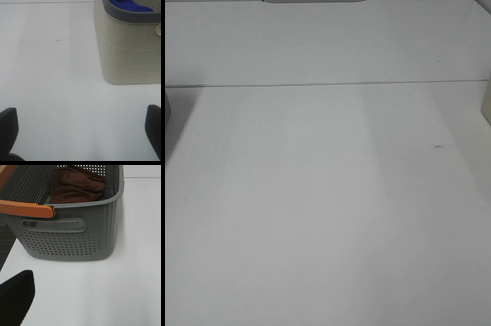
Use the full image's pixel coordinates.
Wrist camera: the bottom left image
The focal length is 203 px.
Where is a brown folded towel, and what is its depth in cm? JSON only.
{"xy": [76, 187], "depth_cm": 53.7}
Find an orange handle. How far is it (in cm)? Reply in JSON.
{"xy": [22, 207], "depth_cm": 28.7}
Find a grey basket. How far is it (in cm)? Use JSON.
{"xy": [71, 235], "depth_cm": 35.2}
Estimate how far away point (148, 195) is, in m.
0.59
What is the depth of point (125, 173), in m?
0.67
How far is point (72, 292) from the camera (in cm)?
39.1
